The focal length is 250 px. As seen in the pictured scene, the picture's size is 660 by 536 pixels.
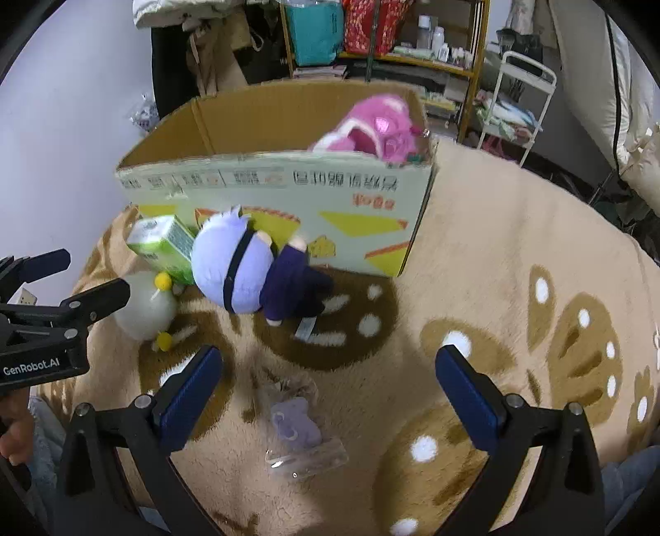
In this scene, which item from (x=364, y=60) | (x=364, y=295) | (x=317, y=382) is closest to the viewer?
(x=317, y=382)

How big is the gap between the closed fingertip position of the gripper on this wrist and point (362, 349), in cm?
6.5

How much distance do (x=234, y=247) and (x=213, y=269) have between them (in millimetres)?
21

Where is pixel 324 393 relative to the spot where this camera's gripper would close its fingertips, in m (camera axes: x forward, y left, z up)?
(0.043, 0.004, -0.051)

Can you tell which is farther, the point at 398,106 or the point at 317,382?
the point at 317,382

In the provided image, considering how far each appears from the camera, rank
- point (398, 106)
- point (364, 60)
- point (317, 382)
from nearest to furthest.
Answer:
point (398, 106) → point (317, 382) → point (364, 60)

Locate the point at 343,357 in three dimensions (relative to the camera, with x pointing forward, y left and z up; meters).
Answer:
(0.184, -0.011, -0.063)

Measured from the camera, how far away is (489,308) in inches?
7.58

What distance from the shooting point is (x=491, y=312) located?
191mm

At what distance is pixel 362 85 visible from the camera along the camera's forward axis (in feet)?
0.622

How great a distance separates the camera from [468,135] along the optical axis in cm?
85.9

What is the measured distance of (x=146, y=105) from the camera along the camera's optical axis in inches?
25.63

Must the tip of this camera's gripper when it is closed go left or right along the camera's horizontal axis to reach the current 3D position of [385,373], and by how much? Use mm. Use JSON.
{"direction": "right", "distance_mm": 41}

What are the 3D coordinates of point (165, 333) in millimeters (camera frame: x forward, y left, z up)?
(185, 143, -52)

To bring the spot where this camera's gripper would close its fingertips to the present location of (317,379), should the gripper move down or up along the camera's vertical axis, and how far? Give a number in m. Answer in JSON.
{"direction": "down", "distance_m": 0.042}

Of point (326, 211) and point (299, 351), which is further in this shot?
point (299, 351)

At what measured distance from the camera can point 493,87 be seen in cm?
60.1

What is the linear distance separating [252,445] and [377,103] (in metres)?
0.246

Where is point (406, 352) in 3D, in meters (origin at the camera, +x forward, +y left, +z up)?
(0.181, -0.059, -0.060)

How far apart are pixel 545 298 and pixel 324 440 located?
0.245 m

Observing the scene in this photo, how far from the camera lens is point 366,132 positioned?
0.121m

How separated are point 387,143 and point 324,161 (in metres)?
0.038

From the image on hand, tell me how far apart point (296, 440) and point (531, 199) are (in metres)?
0.388

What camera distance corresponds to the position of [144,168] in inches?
5.28

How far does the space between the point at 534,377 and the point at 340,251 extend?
207 millimetres

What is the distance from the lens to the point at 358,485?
136 mm

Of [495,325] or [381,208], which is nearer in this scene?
[381,208]
